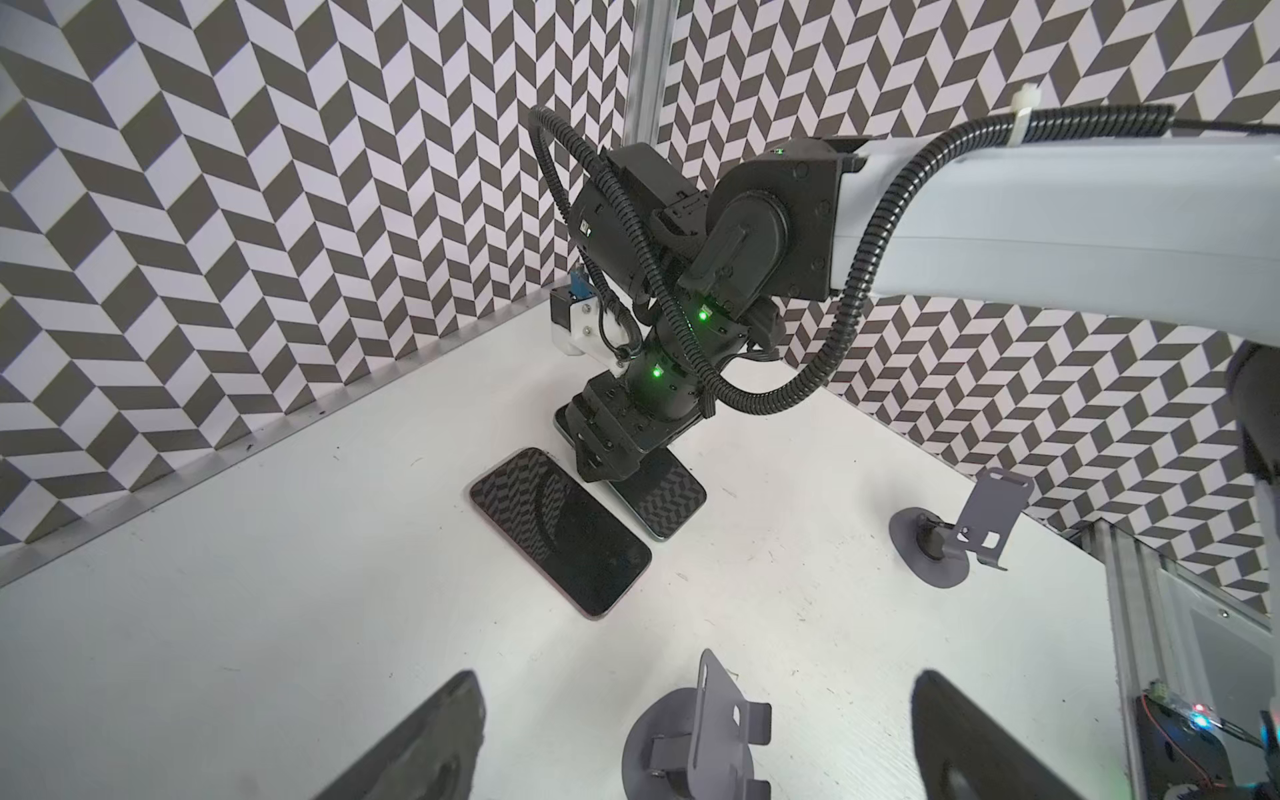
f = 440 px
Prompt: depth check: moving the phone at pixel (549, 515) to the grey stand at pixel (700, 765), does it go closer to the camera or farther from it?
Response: closer

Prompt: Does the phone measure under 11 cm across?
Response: Yes.

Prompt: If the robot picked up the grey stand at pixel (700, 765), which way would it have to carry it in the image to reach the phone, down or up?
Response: up

